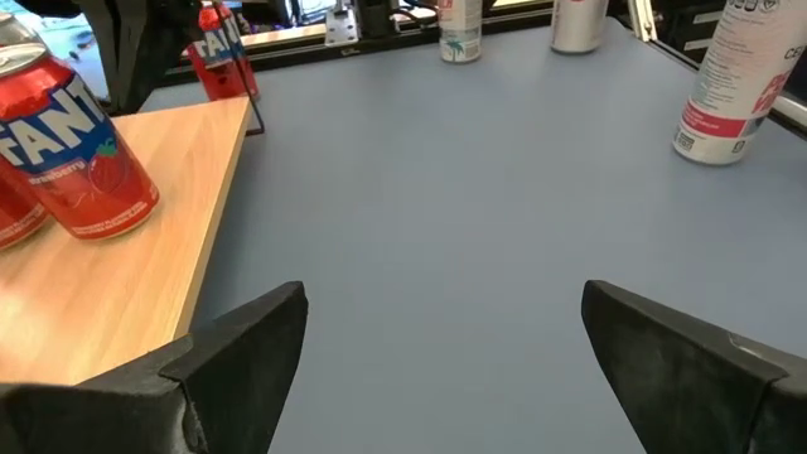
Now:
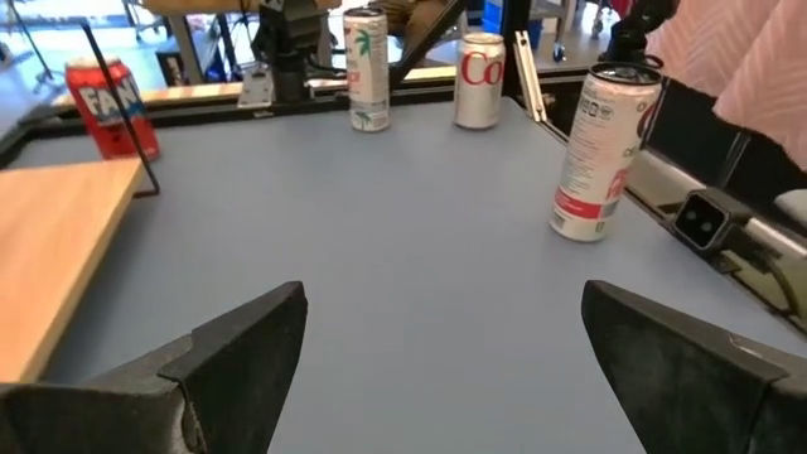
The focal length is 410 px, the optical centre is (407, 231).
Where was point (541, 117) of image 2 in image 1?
[650, 36]
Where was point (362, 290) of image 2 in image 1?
[474, 216]
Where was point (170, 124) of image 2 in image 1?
[264, 67]
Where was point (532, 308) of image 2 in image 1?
[660, 233]
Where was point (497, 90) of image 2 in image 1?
[602, 7]
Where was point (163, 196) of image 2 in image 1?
[268, 135]
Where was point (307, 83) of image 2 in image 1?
[391, 17]
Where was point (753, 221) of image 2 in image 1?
out of view
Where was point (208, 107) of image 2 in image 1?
[297, 48]
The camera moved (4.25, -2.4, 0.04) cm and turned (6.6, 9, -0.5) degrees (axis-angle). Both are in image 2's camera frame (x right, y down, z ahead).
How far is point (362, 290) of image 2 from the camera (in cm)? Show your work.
Same point in image 1: (474, 216)
Lens distortion: small
Without the rotation = (474, 216) rotated by (-6.6, -9, 0.5) degrees = (409, 264)
Disparity in x = 409 - 362 = 47 px
Pixels from centre = 409 - 407 = 2 px
Depth = (focal length × move right - pixels from centre × move ahead) / disparity = (410 × 4.25 - 2 × 0.04) / 47 = (1742.5 - 0.08) / 47 = 1742.42 / 47 = 37.1 cm
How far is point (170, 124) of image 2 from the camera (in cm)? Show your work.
Same point in image 1: (264, 67)
Lens distortion: small
Without the rotation = (264, 67) rotated by (-6.6, -9, 0.5) degrees = (196, 109)
Disparity in x = 196 - 170 = 26 px
Pixels from centre = 196 - 407 = -211 px
Depth = (focal length × move right - pixels from centre × move ahead) / disparity = (410 × 4.25 - (-211) × 0.04) / 26 = (1742.5 - (-8.44)) / 26 = 1750.94 / 26 = 67.3 cm
